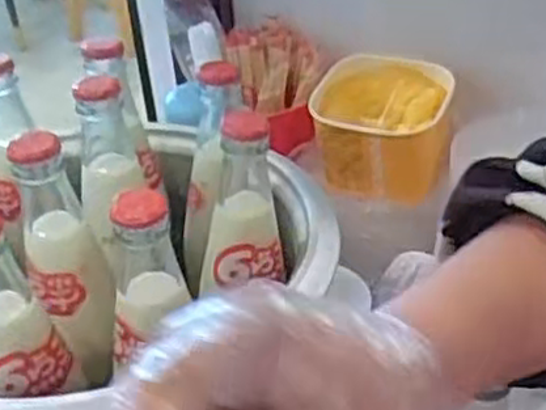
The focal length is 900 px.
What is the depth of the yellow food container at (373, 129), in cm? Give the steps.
Edges: (381, 56), (381, 202)
Physical size: about 13.2 cm
Apparent size = 202 - 56 = 146 px
Distance = focal length * physical size / apparent size = 900 * 13.2 / 146 = 81.4 cm
